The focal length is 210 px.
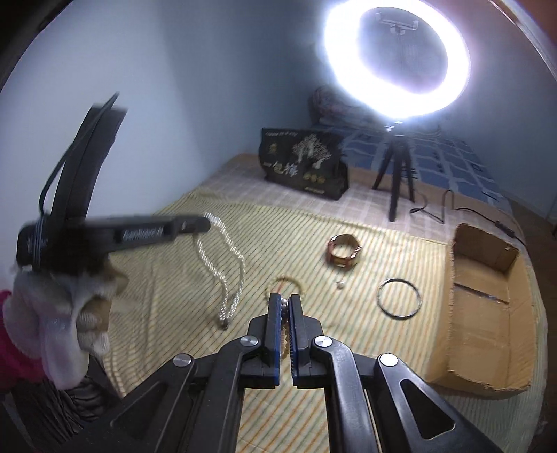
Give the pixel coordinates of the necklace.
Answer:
(223, 275)

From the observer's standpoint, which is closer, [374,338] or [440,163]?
[374,338]

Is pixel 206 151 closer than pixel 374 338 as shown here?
No

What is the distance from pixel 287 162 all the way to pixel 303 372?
49.9 cm

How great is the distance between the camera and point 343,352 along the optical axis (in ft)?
0.23

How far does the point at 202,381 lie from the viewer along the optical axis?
6.1cm

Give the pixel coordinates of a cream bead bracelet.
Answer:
(283,281)

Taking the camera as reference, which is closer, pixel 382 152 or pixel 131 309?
pixel 131 309

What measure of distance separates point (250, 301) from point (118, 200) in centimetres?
42.4

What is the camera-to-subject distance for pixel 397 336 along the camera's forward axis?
229 mm

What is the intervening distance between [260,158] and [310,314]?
43.8 centimetres

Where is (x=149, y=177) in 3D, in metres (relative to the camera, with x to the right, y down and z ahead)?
(-0.349, -0.173, 0.476)

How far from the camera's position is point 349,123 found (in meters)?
1.01

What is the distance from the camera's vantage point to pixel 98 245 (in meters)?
0.09

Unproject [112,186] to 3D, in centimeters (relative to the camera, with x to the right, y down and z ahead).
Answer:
(-40.8, -13.7, 39.2)

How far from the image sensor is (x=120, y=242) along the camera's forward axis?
10.2cm

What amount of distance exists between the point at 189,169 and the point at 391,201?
0.56 m

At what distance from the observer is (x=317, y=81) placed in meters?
1.04

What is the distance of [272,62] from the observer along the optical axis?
68.9 cm
